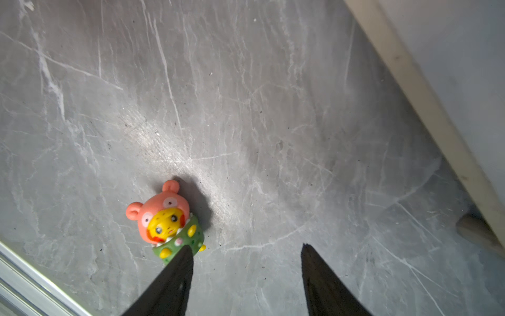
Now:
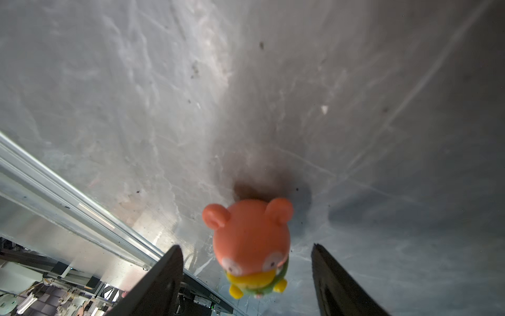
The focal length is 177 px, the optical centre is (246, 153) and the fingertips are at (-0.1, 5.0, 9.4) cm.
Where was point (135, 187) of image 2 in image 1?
[99, 245]
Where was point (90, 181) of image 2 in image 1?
[68, 263]
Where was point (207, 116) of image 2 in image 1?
[120, 163]
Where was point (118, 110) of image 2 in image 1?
[82, 182]
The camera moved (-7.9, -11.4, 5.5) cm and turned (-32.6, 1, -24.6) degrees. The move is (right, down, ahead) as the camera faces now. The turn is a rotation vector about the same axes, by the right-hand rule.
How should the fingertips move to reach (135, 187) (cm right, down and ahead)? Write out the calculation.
In image 1: (99, 245)
Lens distortion: small
With the camera's turn undone = (99, 245) rotated by (32.6, -1, 24.6) degrees = (94, 73)
Disparity in y = 73 - 187 = -114 px
Pixels from centre = 73 - 153 = -80 px
Depth = (focal length * move down - pixels from centre * move ahead) / disparity = (177 * (-11.4) - (-80) * 5.5) / (-114) = (-2017.8 - (-440)) / (-114) = -1577.8 / (-114) = 13.8 cm
Right of the camera ~ -8.6 cm
Down from the camera ~ 2.5 cm
Offset = (right, down, depth) - fingertips = (-8.6, 2.5, 13.8) - (-0.1, 5.0, 9.4) = (-8.5, -2.5, 4.4) cm
Between the fingers? no
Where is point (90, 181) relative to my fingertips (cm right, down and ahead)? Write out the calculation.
In image 1: (68, 263)
Lens distortion: small, but non-square pixels can throw off triangulation
Estimated depth ~ 14.1 cm
Right of the camera = (x - centre x) * depth / focal length = (90 - 246) * 14.1 / 177 = -12.4 cm
Down from the camera = (y - centre y) * depth / focal length = (181 - 153) * 14.1 / 177 = 2.2 cm
Offset = (right, down, depth) - fingertips = (-12.4, 2.2, 14.1) - (-0.1, 5.0, 9.4) = (-12.3, -2.8, 4.7) cm
Between the fingers? no
